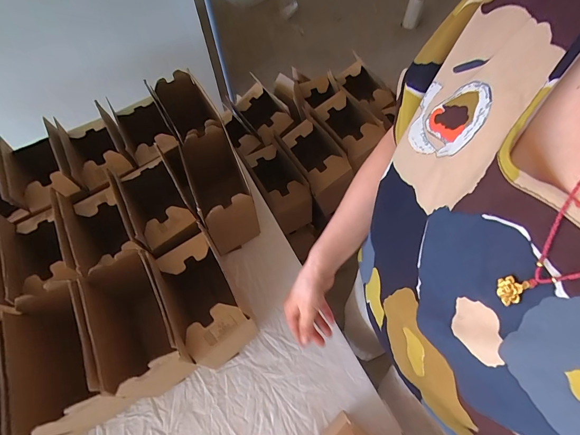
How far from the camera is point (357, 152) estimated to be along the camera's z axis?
84.8 centimetres

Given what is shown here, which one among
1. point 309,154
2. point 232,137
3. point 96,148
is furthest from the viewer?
point 232,137

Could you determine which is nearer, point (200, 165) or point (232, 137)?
point (200, 165)

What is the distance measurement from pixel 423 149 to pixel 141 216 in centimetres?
62.8

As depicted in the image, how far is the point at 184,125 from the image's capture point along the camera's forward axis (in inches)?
34.66

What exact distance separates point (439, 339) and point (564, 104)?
20.1 centimetres

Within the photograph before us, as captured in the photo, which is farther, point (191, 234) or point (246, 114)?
point (246, 114)

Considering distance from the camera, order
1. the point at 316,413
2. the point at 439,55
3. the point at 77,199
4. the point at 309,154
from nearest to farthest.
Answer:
the point at 439,55 < the point at 316,413 < the point at 77,199 < the point at 309,154

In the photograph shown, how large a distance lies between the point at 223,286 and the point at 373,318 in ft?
0.960

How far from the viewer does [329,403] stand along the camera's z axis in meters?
0.555

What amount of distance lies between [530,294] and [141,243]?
54.4 cm

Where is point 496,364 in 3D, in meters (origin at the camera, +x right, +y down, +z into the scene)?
(0.141, 0.101, 0.213)

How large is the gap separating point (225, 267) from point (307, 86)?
73.4cm

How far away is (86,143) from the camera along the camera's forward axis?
744 millimetres

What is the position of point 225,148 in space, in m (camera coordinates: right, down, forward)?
(-0.151, -0.162, 0.726)

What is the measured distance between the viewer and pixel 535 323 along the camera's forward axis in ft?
0.594

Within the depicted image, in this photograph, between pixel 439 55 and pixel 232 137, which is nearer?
pixel 439 55

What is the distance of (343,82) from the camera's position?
3.613 ft

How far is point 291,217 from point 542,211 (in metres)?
0.749

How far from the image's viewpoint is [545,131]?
0.169m

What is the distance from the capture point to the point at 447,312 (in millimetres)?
261

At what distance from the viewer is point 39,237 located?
597 millimetres

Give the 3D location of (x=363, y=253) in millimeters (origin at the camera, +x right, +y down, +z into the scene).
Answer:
(107, 52, 456)
